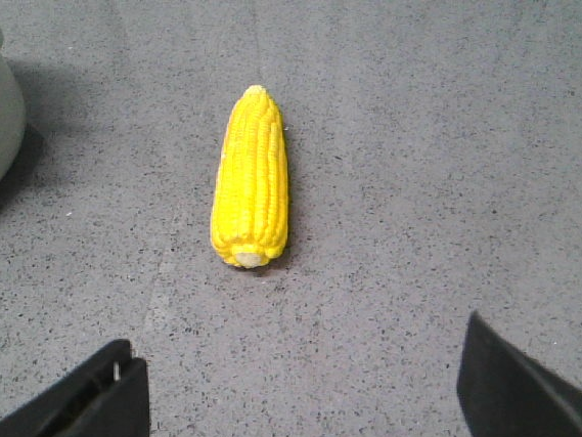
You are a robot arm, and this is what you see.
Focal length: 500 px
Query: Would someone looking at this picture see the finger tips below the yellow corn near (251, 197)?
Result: Yes.
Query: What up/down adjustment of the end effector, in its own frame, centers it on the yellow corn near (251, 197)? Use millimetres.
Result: Move the gripper 21 mm down.
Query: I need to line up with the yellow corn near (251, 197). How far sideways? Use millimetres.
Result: 30 mm to the left, more or less.
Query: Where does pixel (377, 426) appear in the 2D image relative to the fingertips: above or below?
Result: In the 2D image, pixel (377, 426) is below the fingertips.
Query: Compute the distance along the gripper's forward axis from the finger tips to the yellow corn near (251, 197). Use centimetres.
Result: 21.6 cm more.
